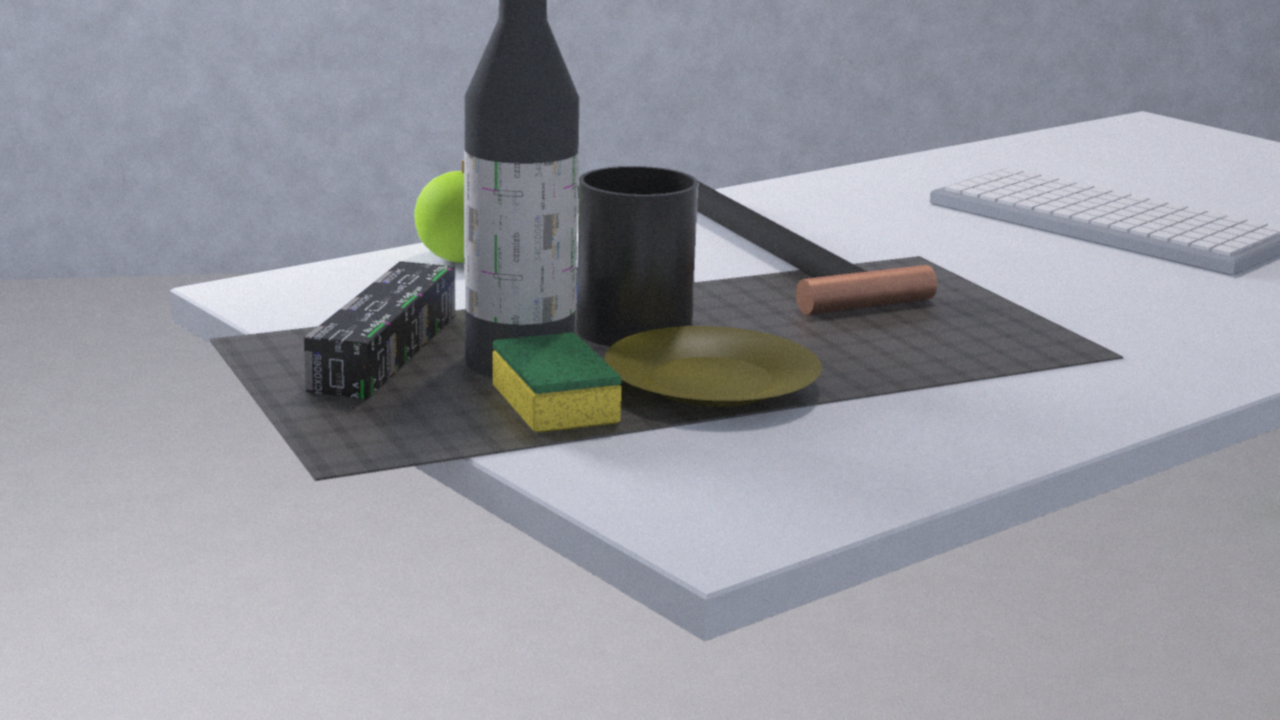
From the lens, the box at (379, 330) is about 123cm away.
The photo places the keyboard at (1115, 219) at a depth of 164cm.
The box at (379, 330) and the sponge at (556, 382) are 14cm apart.
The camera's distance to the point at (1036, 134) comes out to 203cm.
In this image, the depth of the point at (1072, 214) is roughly 166cm.
